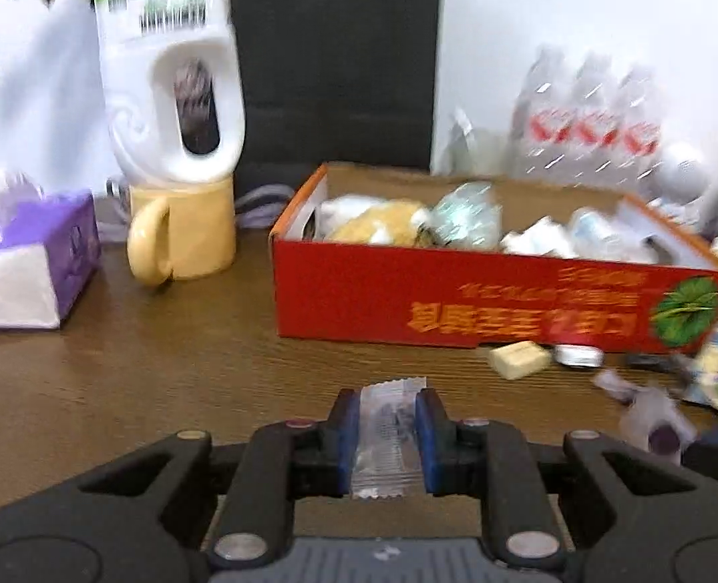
red cardboard box pixel: <459, 309>
point <264, 490> vs point <638, 372> farther: Point <638, 372>
